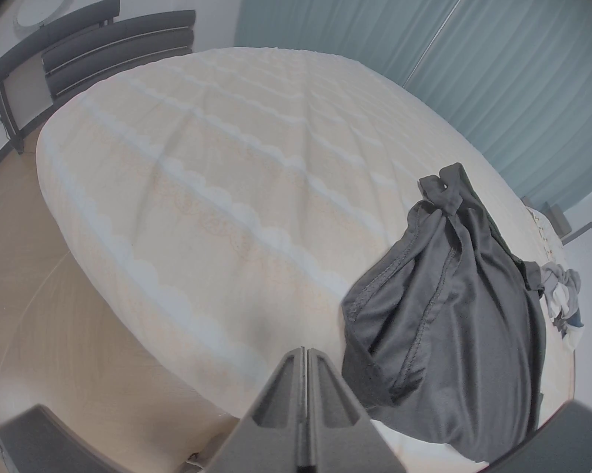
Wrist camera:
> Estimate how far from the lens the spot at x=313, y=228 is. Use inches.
Depth: 6.0 in.
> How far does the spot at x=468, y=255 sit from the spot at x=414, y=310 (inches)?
5.5 in
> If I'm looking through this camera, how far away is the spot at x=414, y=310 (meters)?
Estimated at 0.132 m.
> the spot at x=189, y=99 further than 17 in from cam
no
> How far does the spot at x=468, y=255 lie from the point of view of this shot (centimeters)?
The depth is 18.8 cm.
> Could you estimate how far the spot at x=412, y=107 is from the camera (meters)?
0.592 m from the camera.
